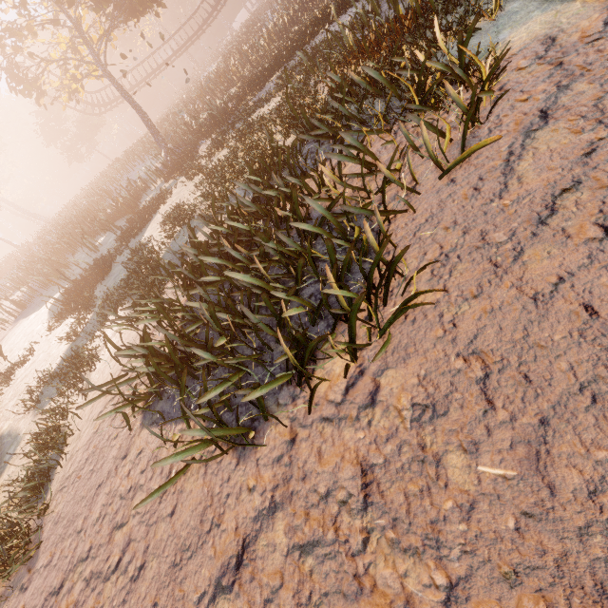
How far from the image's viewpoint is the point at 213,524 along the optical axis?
2.77 metres

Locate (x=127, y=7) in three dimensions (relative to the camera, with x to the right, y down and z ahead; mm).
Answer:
(-8994, -15152, 15516)

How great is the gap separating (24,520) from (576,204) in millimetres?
8009

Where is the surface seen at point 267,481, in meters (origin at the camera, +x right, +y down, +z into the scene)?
(-0.32, 1.55, 2.67)

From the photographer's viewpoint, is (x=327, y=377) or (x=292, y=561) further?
(x=327, y=377)

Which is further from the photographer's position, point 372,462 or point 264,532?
point 264,532

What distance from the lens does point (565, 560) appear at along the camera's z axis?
4.63 ft

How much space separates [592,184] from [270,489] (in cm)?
362

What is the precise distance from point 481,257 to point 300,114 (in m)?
7.36

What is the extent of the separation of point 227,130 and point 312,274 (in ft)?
45.9

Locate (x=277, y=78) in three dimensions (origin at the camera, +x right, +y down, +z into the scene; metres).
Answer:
(-1.13, -9.73, 13.11)

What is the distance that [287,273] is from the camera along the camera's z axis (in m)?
4.11

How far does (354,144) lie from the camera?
4203 millimetres

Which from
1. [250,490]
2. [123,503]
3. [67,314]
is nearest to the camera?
[250,490]

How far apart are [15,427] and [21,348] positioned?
624cm

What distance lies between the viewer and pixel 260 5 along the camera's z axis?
165 feet

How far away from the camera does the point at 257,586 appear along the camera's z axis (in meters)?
2.22

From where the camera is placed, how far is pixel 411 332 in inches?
102

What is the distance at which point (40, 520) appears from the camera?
15.6 feet

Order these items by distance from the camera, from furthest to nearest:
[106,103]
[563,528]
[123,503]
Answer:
[106,103] → [123,503] → [563,528]

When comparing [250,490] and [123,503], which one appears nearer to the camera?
[250,490]

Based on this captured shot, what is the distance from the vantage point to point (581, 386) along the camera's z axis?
1723 millimetres

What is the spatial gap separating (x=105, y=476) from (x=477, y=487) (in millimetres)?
4836
